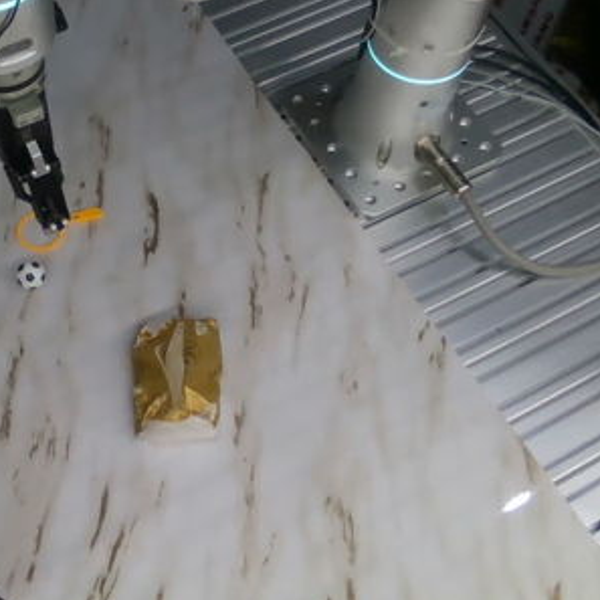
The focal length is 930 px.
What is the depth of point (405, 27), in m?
1.03
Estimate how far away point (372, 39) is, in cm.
108.9
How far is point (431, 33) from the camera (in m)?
1.02
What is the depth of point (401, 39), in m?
1.04
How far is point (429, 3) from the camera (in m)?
0.98
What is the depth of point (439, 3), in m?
0.98
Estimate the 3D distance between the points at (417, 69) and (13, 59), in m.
0.53
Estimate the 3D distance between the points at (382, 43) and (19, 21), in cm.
51.3
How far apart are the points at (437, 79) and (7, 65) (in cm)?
55.9
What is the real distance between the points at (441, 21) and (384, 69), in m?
0.10
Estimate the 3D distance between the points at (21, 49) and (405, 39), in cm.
49.3
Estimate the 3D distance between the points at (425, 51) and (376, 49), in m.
0.07
